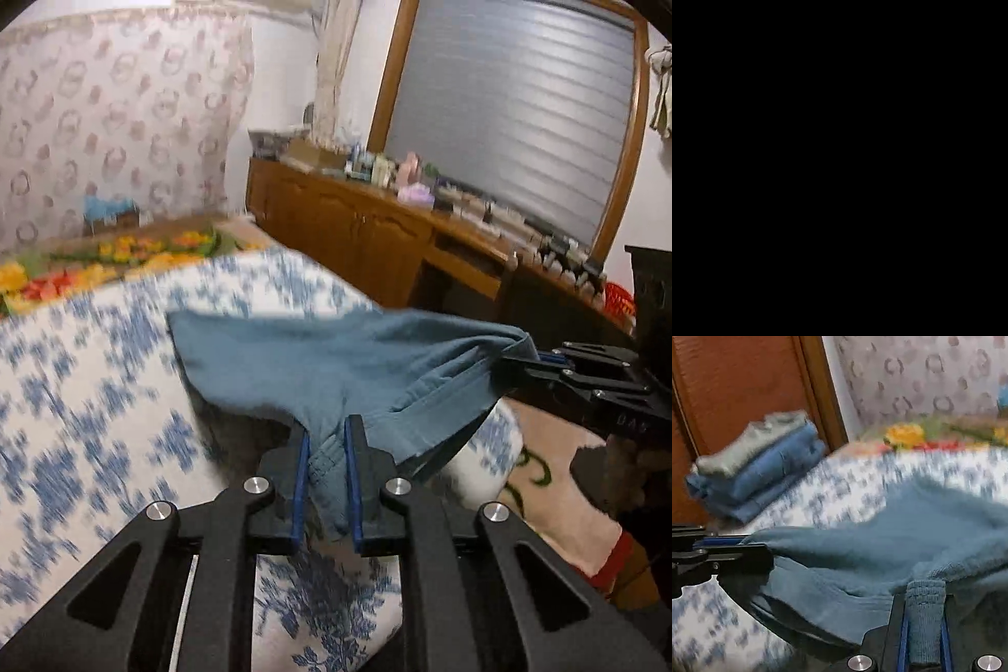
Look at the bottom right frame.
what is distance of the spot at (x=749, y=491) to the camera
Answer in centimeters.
roughly 52.7 centimeters
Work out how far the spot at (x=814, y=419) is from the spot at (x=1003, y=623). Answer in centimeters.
roughly 146.7 centimeters
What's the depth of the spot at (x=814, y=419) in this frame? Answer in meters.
roughly 1.552 meters
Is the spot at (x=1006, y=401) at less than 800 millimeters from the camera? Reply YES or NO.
NO
